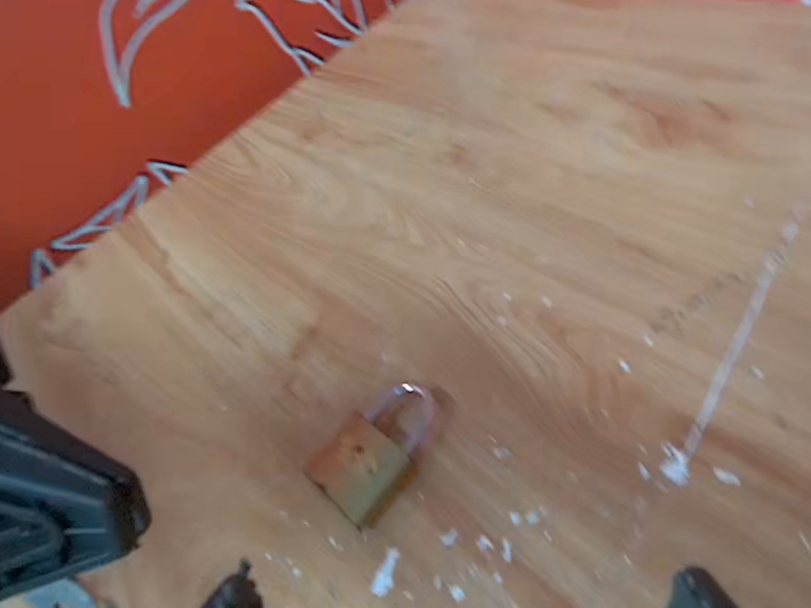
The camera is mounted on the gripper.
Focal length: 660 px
Width across the padlock, please. -> approx. 4.5 centimeters
If you measured the padlock with a tape, what would you get along its longest side? -> approx. 7.6 centimeters
